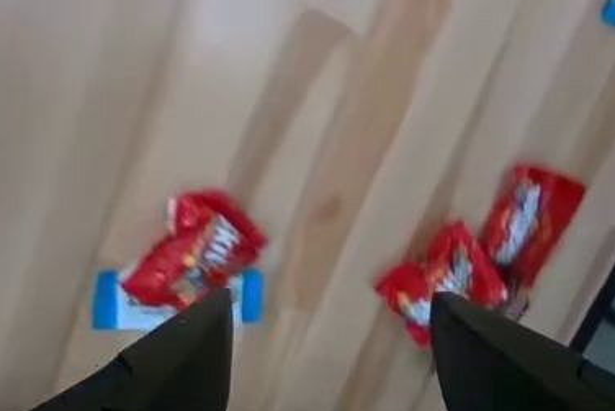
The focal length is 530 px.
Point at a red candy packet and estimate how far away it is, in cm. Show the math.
Location: (540, 194)
Edge pixels: (500, 268), (553, 172)
Apparent span = sqrt((553 - 500)^2 + (268 - 172)^2) = 110 px
Physical span: about 7.4 cm
Distance = focal length * physical span / apparent span = 530 * 7.4 / 110 = 35.7 cm
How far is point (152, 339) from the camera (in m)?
0.081
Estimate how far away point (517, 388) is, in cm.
7.4
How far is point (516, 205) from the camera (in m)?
0.352
